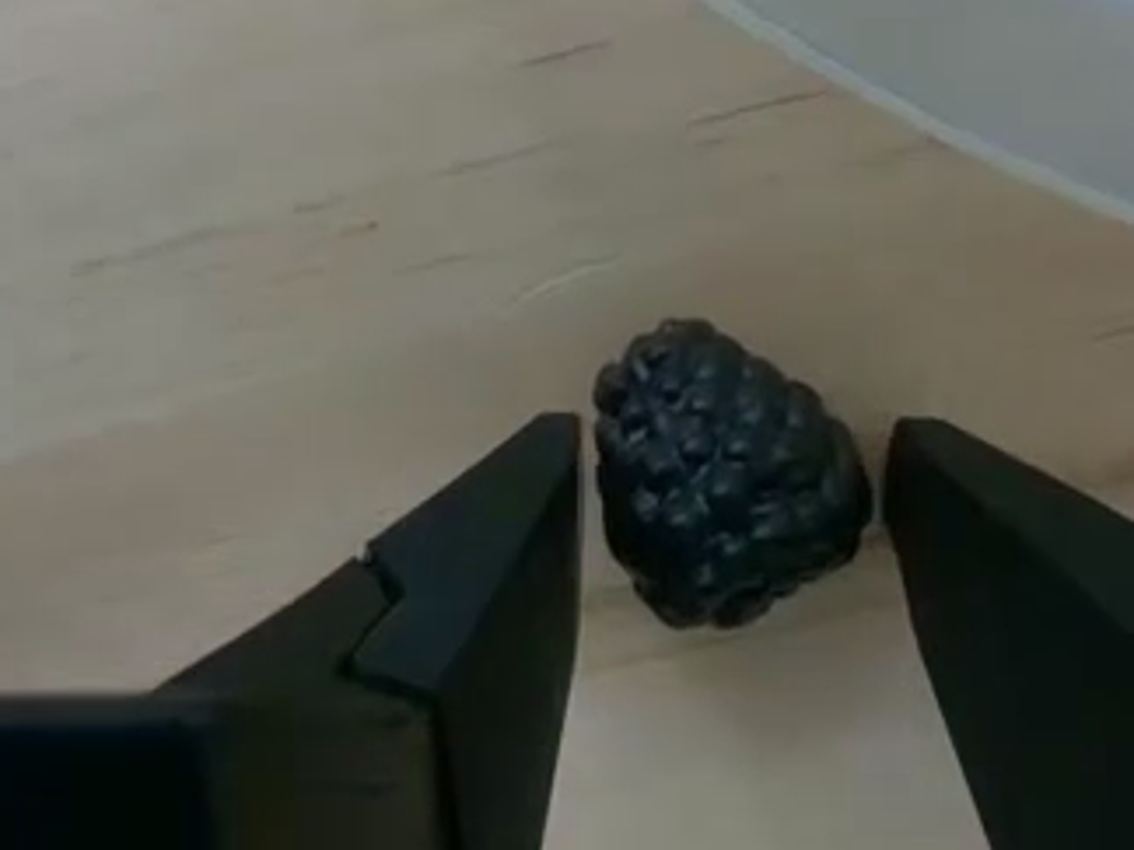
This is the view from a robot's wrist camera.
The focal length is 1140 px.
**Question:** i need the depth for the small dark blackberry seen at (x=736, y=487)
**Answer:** Approximately 0.104 meters.

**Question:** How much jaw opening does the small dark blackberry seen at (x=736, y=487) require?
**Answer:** Approximately 0.024 meters.

